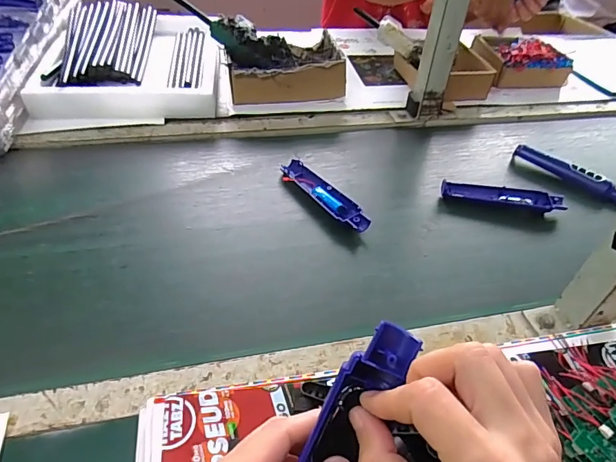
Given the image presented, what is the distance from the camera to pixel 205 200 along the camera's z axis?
1.996ft

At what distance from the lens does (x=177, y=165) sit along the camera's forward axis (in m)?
0.665

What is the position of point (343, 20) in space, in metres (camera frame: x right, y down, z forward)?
(0.102, -0.595, 1.227)

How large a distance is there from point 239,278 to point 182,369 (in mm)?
126

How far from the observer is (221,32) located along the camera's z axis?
779 mm

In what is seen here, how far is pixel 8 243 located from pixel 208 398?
33.0 centimetres

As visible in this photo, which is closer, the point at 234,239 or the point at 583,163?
the point at 234,239

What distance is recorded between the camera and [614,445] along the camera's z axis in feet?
1.111

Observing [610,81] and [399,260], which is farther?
[610,81]

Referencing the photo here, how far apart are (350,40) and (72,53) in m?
0.599

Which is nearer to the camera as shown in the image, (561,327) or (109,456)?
(109,456)

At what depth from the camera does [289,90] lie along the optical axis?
0.769 meters

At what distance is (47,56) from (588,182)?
0.943m

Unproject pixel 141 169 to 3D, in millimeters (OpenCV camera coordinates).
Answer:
(-245, -90, 648)

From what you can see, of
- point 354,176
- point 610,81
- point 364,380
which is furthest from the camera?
point 610,81

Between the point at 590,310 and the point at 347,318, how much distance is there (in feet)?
0.825

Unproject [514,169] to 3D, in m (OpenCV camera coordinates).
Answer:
(0.350, -0.103, 0.727)

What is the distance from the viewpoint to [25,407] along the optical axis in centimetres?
37.8

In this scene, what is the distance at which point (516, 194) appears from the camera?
2.104ft

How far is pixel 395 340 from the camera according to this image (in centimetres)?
23.1

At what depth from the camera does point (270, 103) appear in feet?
2.536

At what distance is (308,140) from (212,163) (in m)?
0.168

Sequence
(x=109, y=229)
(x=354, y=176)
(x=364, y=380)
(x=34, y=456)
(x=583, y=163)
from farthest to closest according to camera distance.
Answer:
(x=583, y=163) > (x=354, y=176) > (x=109, y=229) > (x=34, y=456) > (x=364, y=380)
